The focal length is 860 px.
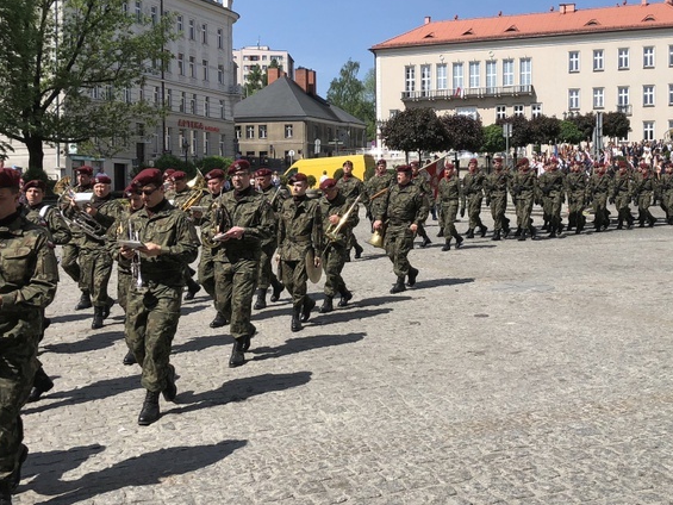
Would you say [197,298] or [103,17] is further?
[103,17]

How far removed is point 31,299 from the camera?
15.7ft

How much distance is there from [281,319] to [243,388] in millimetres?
3518

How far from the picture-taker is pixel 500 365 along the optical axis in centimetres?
793

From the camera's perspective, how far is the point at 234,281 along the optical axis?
838cm

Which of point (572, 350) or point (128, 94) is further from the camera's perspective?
point (128, 94)

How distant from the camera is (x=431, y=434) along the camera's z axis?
233 inches

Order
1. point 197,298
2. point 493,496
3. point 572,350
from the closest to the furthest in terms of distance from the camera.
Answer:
point 493,496 < point 572,350 < point 197,298

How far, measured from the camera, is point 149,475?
5.30 meters

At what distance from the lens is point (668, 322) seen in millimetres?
9895

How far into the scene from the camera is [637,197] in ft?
81.1

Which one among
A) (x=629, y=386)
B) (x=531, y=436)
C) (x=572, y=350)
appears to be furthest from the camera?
(x=572, y=350)

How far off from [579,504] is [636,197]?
21686 mm

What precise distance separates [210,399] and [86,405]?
1.00m

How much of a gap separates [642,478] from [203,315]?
23.8 ft

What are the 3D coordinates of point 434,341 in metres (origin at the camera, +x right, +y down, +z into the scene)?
(1.04, 0.95, 9.17)

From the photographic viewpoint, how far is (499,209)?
2079 centimetres

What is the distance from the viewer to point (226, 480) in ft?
17.0

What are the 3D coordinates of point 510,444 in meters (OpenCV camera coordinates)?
(1.14, 1.26, 5.65)

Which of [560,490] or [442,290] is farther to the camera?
[442,290]

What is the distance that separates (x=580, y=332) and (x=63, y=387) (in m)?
5.39

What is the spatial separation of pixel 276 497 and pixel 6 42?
31.0m

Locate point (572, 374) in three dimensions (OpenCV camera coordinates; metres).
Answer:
(2.06, 1.07, 7.51)
